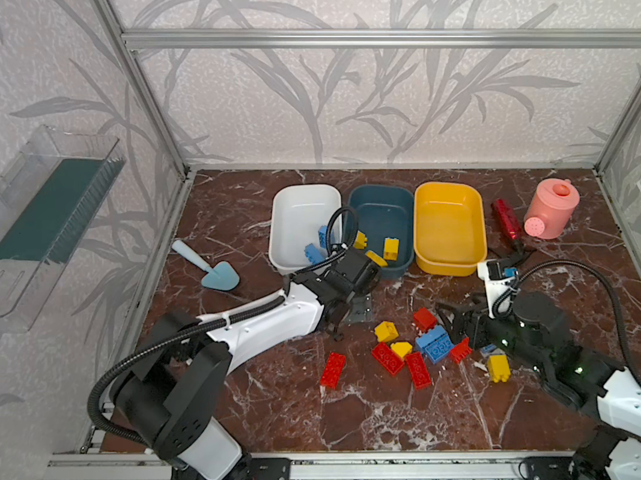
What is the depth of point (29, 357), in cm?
73.9
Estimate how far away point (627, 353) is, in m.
0.579
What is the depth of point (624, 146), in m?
1.167
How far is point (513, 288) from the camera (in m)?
0.690
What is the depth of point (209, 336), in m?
0.474
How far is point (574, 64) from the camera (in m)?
1.044
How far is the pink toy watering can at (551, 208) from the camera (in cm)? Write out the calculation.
Opposite edges: (530, 202), (572, 214)
True size ≈ 9.9 cm
Size in pixels = √((572 - 530)² + (214 - 202)²) = 44 px
Focal length ≈ 440 px
Depth = focal length × true size / size in pixels = 440 × 9.9 / 44 = 99.0 cm
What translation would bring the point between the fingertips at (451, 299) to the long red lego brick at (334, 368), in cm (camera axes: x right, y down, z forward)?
-21.7, 14.8, 5.9
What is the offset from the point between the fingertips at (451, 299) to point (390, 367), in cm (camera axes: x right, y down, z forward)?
-10.8, 14.4, 5.4
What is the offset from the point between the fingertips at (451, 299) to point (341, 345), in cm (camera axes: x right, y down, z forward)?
-20.8, 11.9, 10.6
